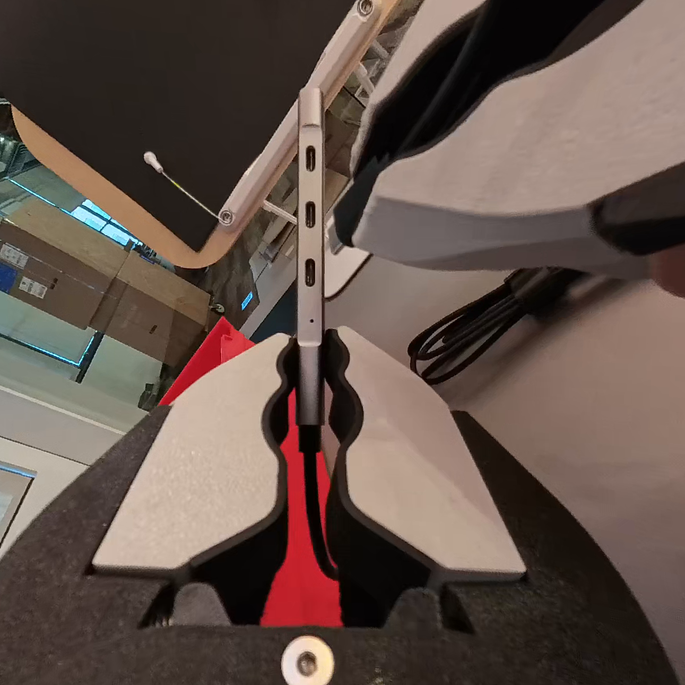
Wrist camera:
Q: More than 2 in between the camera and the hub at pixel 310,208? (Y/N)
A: Y.
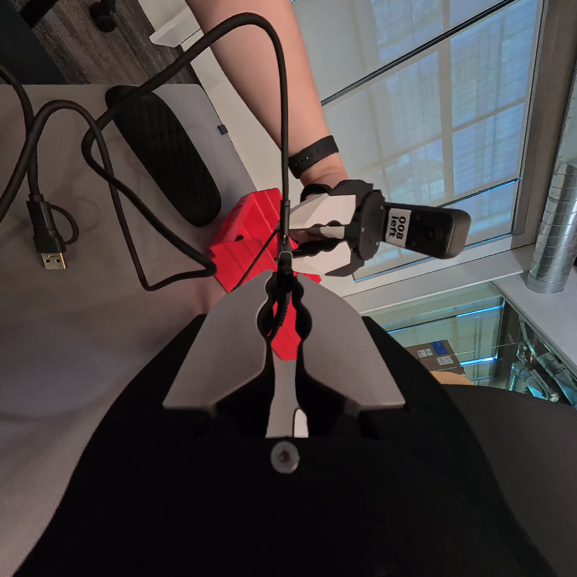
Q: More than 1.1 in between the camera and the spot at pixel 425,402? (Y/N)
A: Y.
